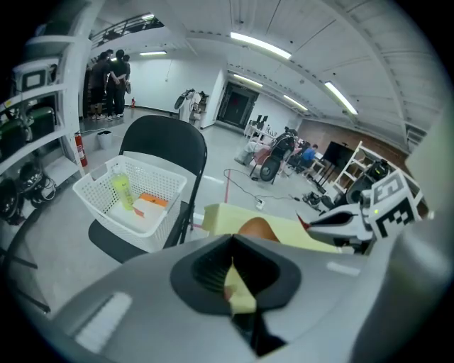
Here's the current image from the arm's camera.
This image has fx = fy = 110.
If you measured from the camera, would the point at (258, 139) or the point at (137, 120) be closer? Answer: Closer: the point at (137, 120)
Where along the depth axis is the point at (226, 140), counting from the camera? Answer: About 348 centimeters from the camera.
Give me the range from the camera to the point at (281, 190). Answer: I'd say 197 centimeters.
Determine whether the point at (221, 123) or the point at (266, 159) is closer to the camera. Answer: The point at (266, 159), by the look of it.
How far off is the point at (291, 214) from whoever took this picture? Answer: 146 centimeters from the camera.
